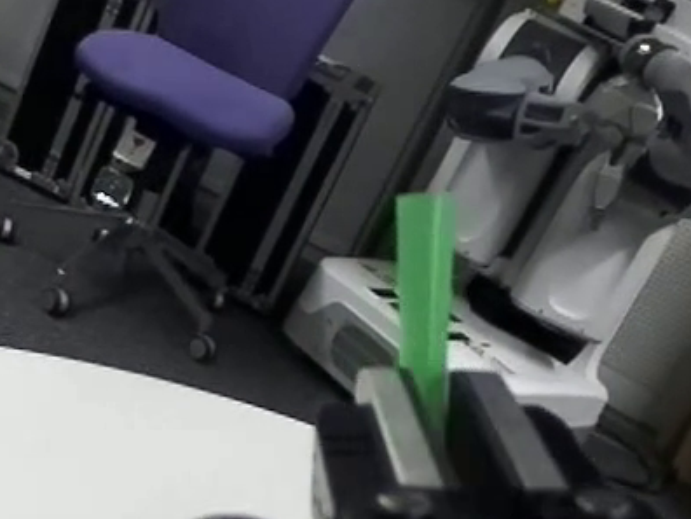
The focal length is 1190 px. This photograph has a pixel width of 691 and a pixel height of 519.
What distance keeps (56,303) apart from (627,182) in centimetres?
126.3

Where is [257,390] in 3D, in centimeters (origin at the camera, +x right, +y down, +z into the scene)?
(-20.4, 29.8, 269.4)

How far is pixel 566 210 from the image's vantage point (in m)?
2.87

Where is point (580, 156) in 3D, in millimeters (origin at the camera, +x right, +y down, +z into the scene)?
(506, -224, 2722)

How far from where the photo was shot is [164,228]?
121.47 inches

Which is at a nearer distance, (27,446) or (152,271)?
(27,446)

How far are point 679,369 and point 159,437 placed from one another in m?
3.23

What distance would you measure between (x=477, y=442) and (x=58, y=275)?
8.926 ft

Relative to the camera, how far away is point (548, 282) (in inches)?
115.49

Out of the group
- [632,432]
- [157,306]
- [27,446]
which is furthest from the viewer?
[632,432]

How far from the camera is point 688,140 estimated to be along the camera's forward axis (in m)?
2.39

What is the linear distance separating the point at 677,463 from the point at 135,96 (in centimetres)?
192.6

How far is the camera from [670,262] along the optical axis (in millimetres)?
3715

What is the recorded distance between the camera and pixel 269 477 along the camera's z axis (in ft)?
2.44

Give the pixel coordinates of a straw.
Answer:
(426, 285)

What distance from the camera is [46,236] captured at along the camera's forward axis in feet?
9.76

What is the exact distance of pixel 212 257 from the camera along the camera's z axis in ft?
10.35
